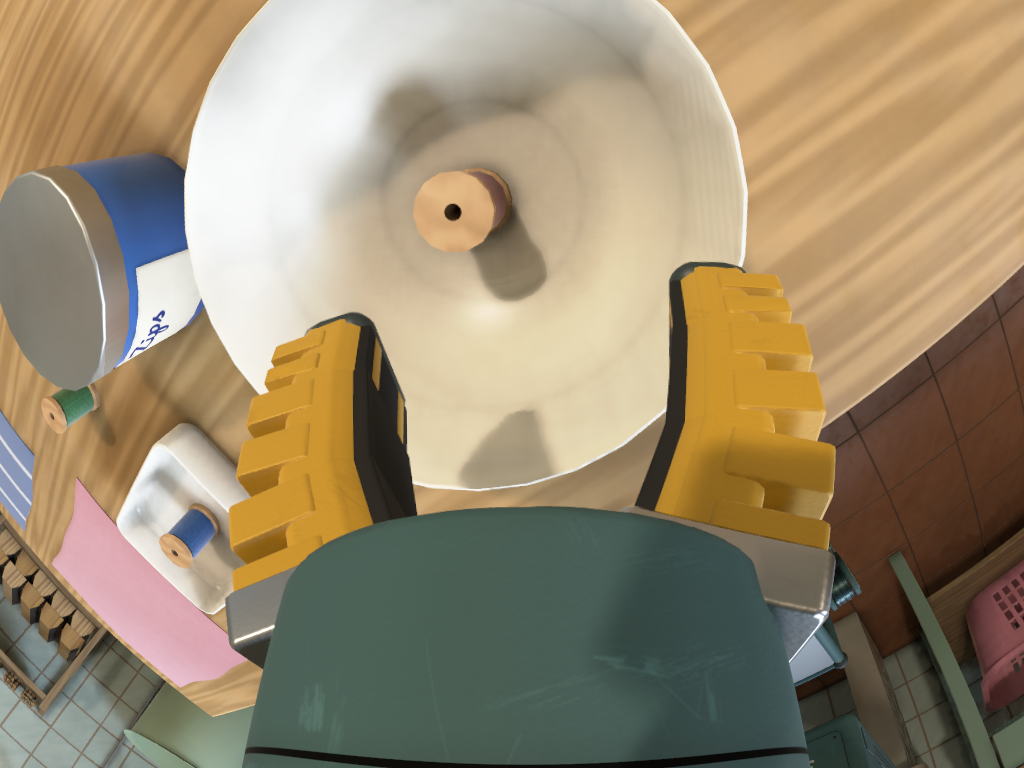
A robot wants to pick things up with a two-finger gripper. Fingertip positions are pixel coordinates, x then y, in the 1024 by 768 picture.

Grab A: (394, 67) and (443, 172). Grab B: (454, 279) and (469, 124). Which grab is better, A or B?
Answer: B

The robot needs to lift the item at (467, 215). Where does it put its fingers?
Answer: [[447, 149], [495, 260]]

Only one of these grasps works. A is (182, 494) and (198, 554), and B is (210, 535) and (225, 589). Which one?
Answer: A

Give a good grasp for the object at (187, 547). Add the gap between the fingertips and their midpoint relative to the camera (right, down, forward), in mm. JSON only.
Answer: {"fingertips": [[173, 505], [220, 551]], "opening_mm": 53, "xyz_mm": [-249, 114, 347]}

